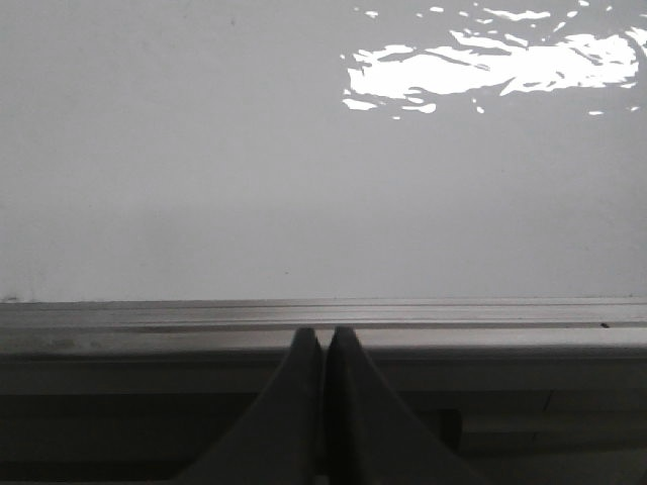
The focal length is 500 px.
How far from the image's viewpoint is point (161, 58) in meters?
0.204

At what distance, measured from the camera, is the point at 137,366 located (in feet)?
0.581

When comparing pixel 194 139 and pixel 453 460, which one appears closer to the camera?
pixel 453 460

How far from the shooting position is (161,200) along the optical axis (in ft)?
0.639

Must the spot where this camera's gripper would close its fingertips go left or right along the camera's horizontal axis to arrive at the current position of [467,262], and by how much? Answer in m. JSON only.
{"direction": "right", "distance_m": 0.054}

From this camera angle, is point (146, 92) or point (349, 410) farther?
point (146, 92)

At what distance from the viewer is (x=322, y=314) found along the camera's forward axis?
186mm

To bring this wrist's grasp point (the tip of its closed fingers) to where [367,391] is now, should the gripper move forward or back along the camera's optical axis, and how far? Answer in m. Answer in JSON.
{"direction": "back", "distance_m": 0.032}

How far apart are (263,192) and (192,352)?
2.54 inches

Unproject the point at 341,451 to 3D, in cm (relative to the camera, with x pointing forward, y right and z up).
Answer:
(8.4, 0.3, -3.8)

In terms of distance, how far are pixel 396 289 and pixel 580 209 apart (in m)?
0.076

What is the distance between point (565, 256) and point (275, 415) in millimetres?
148

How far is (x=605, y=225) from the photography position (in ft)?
0.619

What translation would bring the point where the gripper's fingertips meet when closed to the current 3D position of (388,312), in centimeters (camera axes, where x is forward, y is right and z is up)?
(6.9, 2.4, -0.1)

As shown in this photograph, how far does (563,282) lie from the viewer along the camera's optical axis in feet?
0.610

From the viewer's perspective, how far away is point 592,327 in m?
0.182

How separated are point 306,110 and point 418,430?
0.485 ft

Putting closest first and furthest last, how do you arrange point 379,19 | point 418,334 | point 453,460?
point 453,460, point 418,334, point 379,19

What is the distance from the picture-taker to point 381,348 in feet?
0.591

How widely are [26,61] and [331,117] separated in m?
0.126

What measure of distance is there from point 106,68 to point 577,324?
0.208 metres

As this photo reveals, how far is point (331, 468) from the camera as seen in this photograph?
100 millimetres

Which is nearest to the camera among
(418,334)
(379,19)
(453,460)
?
(453,460)

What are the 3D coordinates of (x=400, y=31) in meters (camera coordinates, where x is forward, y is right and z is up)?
(0.203, 0.031, 0.077)

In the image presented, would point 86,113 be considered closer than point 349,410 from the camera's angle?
No

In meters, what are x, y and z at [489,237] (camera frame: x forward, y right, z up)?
(0.189, 0.063, -0.006)

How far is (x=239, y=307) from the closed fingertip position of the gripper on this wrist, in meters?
0.079
